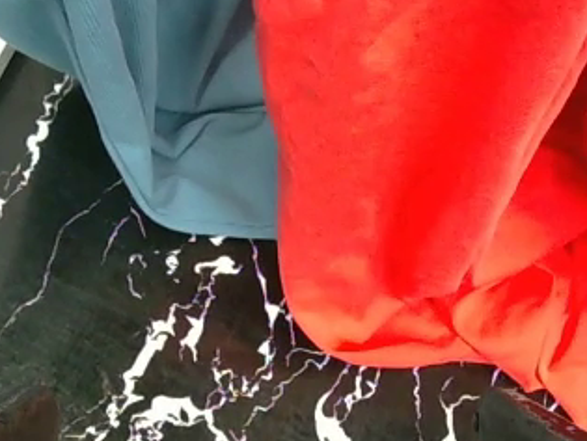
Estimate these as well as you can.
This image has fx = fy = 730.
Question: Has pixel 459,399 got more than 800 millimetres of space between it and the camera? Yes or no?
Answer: No

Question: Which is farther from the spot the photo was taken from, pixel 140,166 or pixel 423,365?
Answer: Pixel 423,365

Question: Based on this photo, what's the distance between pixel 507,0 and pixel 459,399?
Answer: 240 millimetres

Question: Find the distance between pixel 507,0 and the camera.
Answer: 195 millimetres

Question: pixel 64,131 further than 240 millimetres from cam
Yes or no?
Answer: Yes

